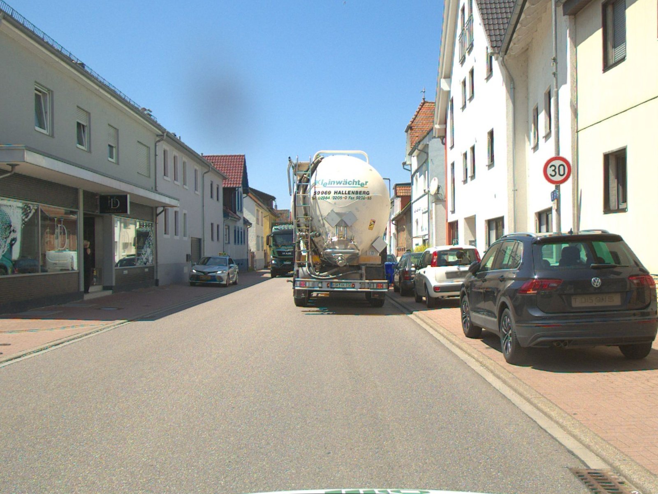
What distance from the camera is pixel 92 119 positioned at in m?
22.2

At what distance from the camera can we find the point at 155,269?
30.0m

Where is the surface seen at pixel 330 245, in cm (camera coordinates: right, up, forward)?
(2, 4, 1587)

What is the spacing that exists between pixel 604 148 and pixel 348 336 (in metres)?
6.31

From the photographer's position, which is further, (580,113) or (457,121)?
(457,121)

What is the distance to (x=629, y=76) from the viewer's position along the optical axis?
12.1 meters

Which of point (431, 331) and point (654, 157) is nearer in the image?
point (654, 157)

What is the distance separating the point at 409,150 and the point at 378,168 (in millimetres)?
30532

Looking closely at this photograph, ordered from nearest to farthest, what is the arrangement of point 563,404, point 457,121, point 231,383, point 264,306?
point 563,404 → point 231,383 → point 264,306 → point 457,121

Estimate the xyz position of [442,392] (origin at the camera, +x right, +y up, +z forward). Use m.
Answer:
(1.24, -1.50, 7.18)

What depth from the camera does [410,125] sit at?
4367cm

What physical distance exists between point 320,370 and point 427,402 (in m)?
2.15

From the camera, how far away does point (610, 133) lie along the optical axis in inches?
505

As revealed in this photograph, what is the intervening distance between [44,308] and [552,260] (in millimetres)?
14789

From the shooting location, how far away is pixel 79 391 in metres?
7.41

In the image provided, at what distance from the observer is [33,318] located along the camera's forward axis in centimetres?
1564

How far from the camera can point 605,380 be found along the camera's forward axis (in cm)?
726

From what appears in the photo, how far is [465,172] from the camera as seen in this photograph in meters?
28.0

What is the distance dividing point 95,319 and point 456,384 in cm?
1064

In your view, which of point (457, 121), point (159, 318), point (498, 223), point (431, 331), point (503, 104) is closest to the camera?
point (431, 331)

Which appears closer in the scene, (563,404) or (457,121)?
(563,404)

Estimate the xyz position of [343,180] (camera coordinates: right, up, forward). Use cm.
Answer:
(34, 152, 1588)

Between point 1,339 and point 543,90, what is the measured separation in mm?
14085
